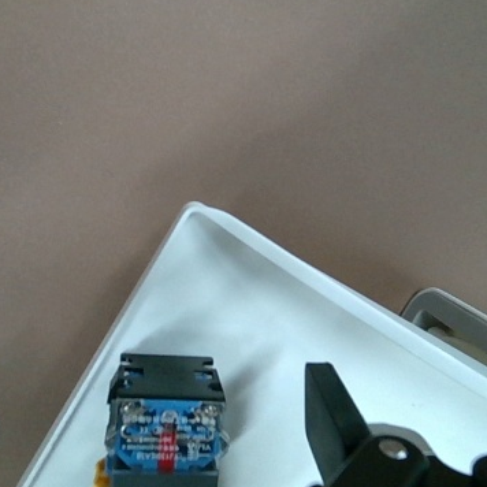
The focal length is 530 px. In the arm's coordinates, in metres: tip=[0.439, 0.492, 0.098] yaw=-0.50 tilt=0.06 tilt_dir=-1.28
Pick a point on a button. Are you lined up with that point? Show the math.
Button: pixel (164, 430)
Spot straight below the gripper: (151, 287)
Offset right in the picture ≈ 0.005 m
Offset up in the picture ≈ -0.019 m
Picture right, in the arm's axes = (cos(yaw), sin(yaw)) = (cos(-0.50), sin(-0.50)) = (0.878, -0.479)
Picture up, in the arm's axes = (-sin(yaw), cos(yaw)) = (0.479, 0.878)
Move = offset right · picture right + offset up · picture up = 0.005 · (0.878, -0.479) + (-0.019) · (0.479, 0.878) = (-0.005, -0.019) m
New position = tip + move = (0.439, 0.492) + (-0.005, -0.019) = (0.434, 0.473) m
Distance to move = √((-0.005)² + (-0.019)²) = 0.01965 m
Lined up (within 0.02 m)? 0.01965 < 0.02, so yes
